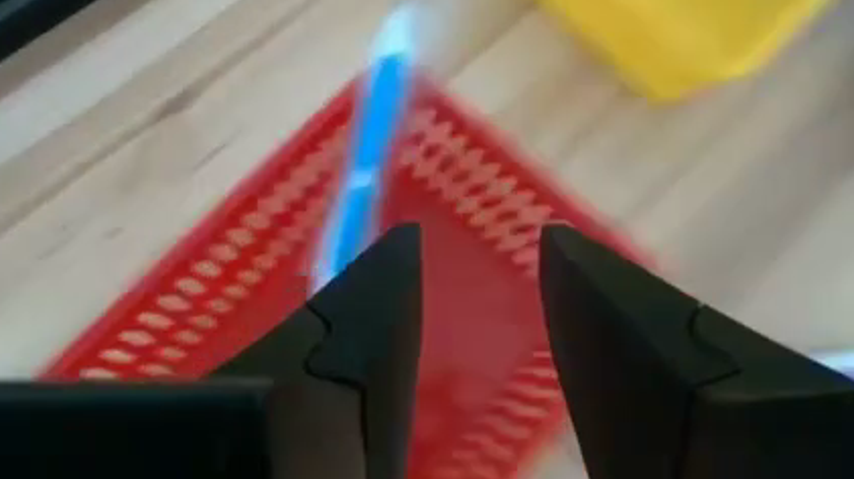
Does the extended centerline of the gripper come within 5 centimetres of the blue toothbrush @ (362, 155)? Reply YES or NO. YES
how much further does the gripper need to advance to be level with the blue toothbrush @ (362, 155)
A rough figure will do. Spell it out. nine centimetres
